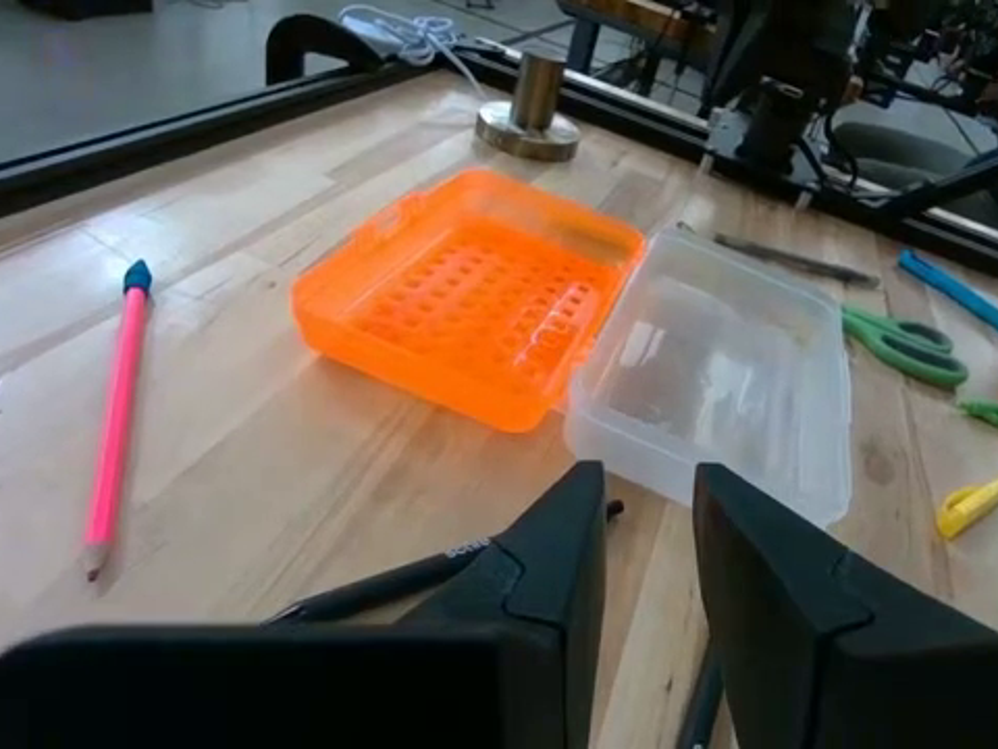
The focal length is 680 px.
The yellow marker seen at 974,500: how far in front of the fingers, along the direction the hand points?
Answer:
Approx. 223 mm.
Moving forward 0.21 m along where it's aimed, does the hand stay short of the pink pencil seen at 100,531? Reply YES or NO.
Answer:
NO
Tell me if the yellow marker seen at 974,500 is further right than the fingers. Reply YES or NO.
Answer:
YES
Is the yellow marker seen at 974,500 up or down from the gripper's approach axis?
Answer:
Move down.
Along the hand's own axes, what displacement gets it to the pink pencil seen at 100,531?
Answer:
It's 174 mm to the left, 67 mm down and 92 mm forward.
